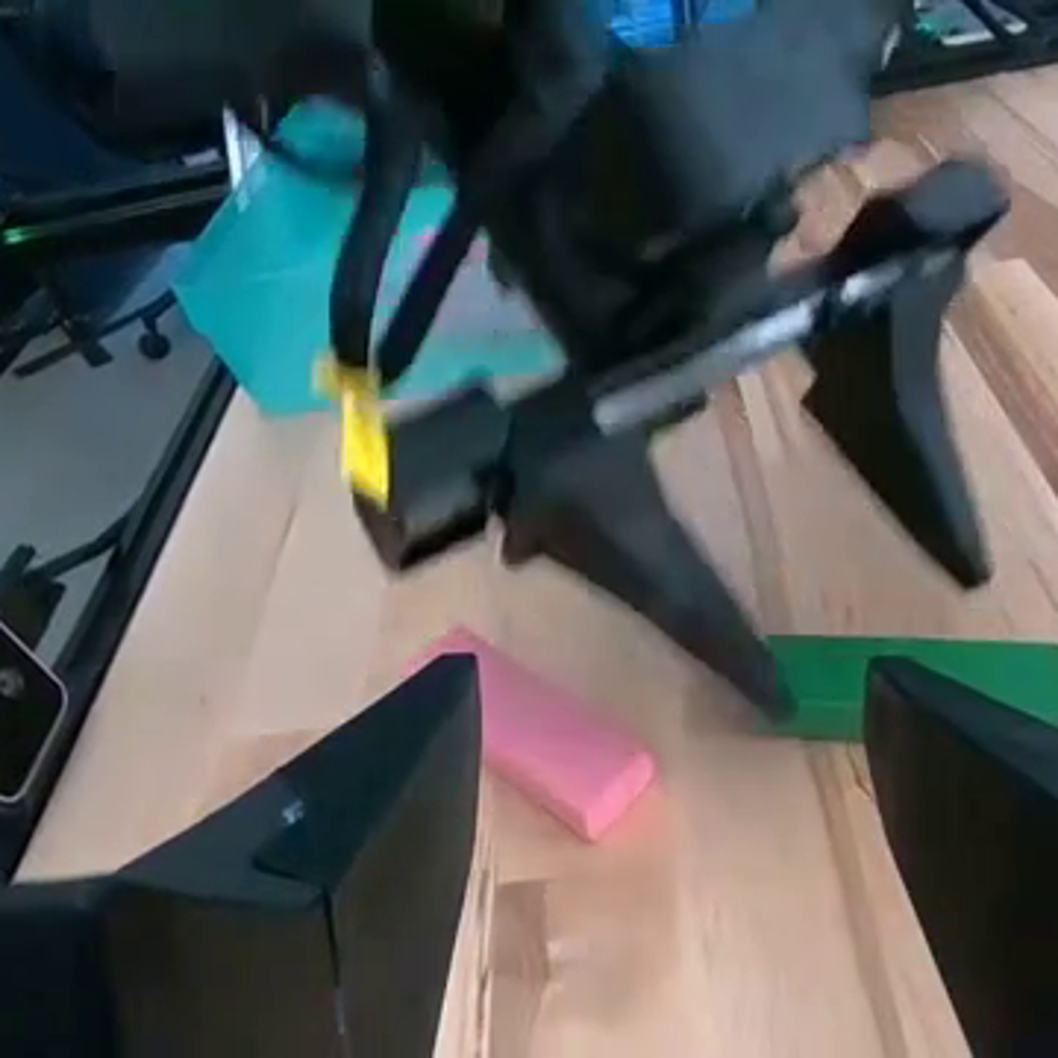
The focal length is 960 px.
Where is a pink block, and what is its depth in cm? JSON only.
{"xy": [577, 765], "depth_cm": 24.3}
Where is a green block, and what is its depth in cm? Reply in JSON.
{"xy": [1009, 671], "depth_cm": 23.6}
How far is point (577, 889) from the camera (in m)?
0.23
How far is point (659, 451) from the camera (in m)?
0.35
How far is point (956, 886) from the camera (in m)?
0.09
